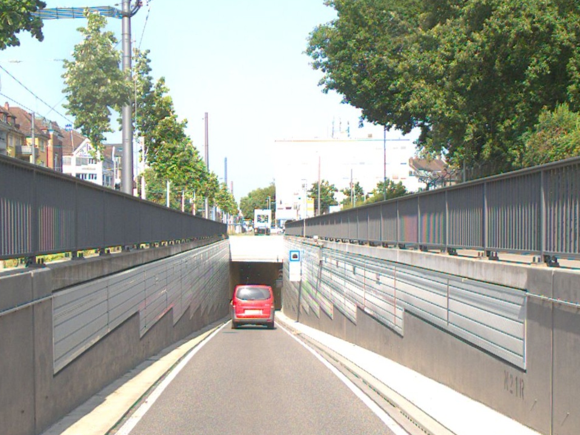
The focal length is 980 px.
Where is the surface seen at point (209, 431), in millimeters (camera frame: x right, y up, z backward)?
(-818, -2076, -9863)

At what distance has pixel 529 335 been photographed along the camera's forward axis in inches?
399

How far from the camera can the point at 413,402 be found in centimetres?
1244

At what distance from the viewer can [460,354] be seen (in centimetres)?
1323

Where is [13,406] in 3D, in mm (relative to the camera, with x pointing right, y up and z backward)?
(-2293, -1490, -8010)

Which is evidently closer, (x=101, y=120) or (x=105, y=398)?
(x=105, y=398)

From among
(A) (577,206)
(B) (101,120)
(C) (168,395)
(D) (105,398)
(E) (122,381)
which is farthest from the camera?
(B) (101,120)

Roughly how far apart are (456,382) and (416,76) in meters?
30.0

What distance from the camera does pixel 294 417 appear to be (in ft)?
36.6

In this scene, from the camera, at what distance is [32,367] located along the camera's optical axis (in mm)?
8778

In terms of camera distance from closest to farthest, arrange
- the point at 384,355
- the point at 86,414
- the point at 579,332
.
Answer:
the point at 579,332
the point at 86,414
the point at 384,355

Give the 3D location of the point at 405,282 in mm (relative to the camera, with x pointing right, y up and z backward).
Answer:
(2114, -1139, -17971)

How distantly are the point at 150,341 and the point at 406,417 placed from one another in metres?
8.96

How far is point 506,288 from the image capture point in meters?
11.2

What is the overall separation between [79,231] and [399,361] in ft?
26.7

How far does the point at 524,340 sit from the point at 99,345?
18.5 feet

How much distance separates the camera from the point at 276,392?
13590 millimetres

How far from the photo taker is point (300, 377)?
1611 centimetres

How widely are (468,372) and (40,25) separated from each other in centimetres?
749

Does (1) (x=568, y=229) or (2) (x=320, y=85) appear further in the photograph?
(2) (x=320, y=85)

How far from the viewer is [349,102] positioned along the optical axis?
55.1 meters

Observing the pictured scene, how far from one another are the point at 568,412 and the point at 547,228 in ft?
6.89

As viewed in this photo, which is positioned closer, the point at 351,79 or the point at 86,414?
the point at 86,414
